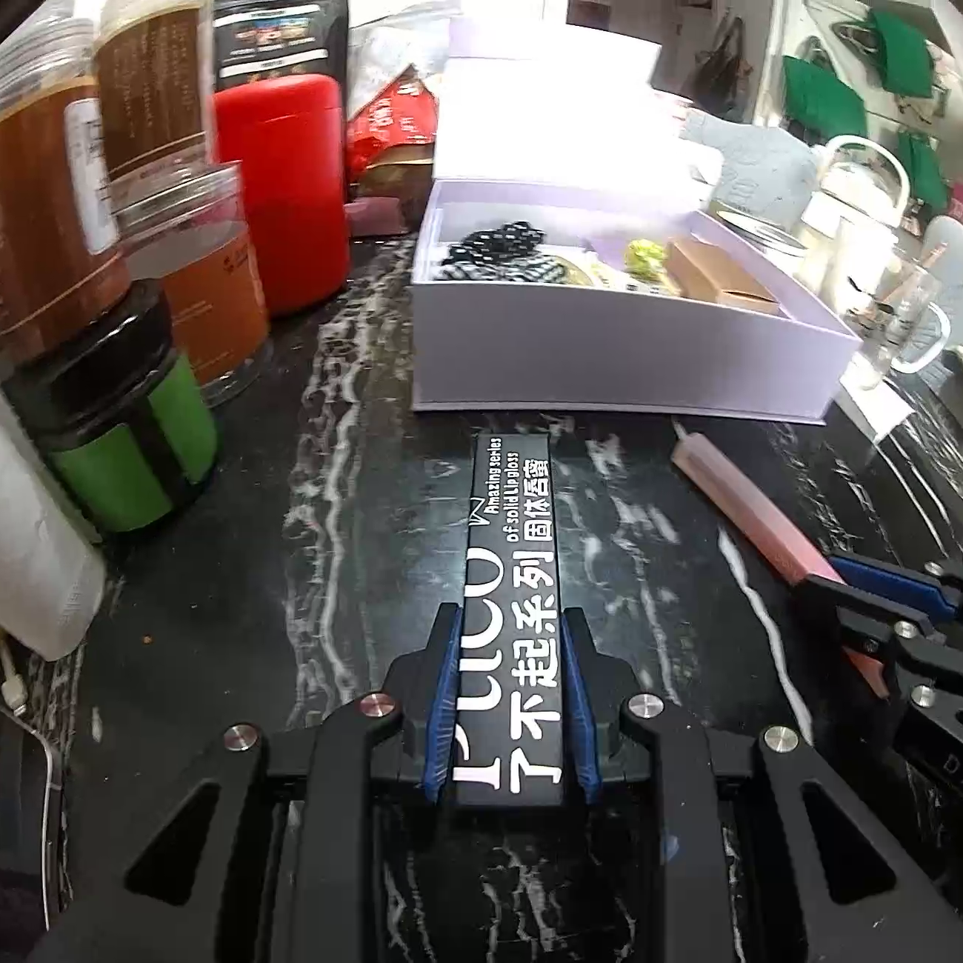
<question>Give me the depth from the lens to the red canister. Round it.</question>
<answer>That's 18 cm.</answer>
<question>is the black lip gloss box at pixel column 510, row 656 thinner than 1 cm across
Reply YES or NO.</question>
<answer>NO</answer>
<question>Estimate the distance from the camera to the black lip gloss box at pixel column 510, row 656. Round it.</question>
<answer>I'd estimate 10 cm.</answer>
